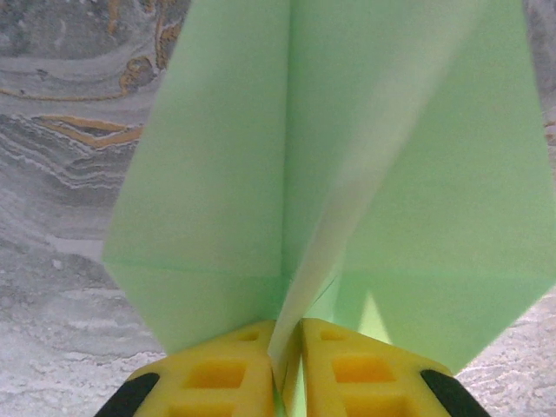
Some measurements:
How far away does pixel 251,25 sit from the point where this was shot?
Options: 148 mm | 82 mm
82 mm
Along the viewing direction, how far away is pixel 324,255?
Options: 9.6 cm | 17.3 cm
9.6 cm
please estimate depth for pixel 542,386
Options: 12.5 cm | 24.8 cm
12.5 cm
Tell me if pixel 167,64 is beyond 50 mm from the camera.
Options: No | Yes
Yes
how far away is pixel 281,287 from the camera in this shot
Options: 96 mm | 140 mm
96 mm
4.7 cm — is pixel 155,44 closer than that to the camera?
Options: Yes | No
No
